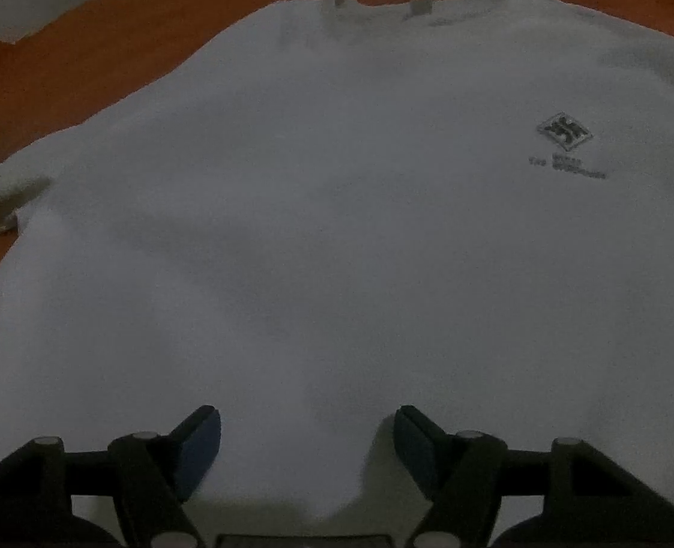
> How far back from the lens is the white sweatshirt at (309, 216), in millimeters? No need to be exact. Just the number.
211
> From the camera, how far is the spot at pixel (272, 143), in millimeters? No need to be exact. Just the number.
247
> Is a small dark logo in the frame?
Yes.
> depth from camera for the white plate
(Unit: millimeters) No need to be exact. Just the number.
Can't see any white plate.
